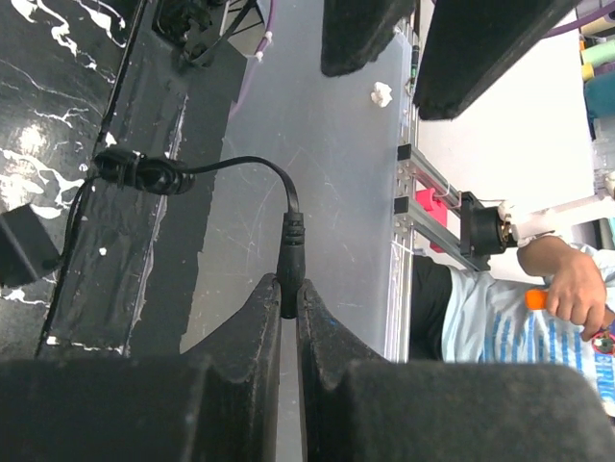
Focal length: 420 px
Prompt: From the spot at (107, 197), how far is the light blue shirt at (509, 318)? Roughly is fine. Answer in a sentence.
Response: The distance of the spot at (107, 197) from the light blue shirt at (509, 318) is about 909 mm.

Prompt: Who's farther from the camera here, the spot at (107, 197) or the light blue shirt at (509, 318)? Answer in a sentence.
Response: In this photo, of the spot at (107, 197) and the light blue shirt at (509, 318), the more distant one is the light blue shirt at (509, 318).

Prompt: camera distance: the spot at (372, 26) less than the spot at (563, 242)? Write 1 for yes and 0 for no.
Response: 1

